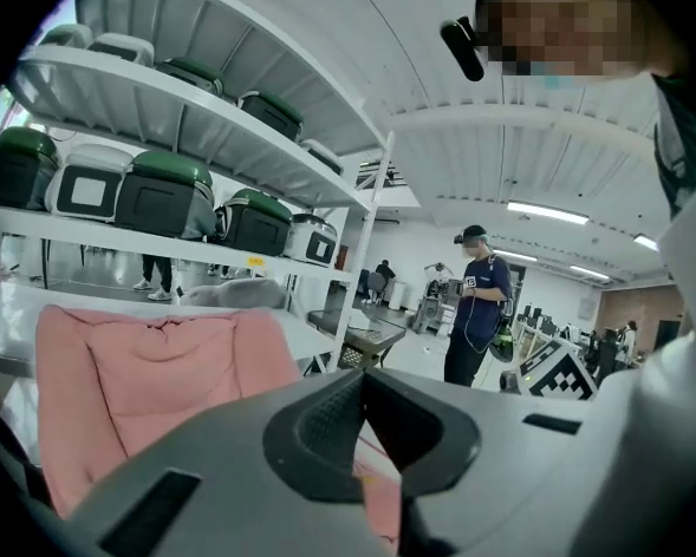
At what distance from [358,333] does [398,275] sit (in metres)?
3.51

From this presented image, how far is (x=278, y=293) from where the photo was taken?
1.34 meters

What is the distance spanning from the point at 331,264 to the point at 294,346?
0.52m

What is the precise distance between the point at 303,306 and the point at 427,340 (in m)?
2.85

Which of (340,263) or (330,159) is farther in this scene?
(340,263)

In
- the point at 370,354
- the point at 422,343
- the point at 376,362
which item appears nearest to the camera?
the point at 370,354

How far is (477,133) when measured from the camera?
4.418 ft

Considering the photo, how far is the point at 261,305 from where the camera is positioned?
1225 millimetres

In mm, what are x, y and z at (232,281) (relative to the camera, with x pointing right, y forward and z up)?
(-760, 1068, -20)

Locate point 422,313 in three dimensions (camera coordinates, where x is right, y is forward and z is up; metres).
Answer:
(1.595, 3.601, -0.757)

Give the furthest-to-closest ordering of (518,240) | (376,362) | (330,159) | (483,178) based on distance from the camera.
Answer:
1. (518,240)
2. (483,178)
3. (376,362)
4. (330,159)

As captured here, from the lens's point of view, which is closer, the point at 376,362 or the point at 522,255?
the point at 376,362

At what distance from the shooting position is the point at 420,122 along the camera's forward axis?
137.4 centimetres

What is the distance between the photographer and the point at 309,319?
1348 mm

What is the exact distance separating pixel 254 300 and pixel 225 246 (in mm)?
692

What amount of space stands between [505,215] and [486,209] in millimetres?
426

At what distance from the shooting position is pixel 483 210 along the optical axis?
110.06 inches

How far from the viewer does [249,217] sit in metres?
0.60

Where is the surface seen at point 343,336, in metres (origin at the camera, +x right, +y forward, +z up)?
(-0.030, 1.050, -0.355)

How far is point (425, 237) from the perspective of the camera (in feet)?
13.55

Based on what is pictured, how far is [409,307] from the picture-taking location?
4227 millimetres

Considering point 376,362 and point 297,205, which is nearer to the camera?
point 297,205

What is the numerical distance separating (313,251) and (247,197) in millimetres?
418
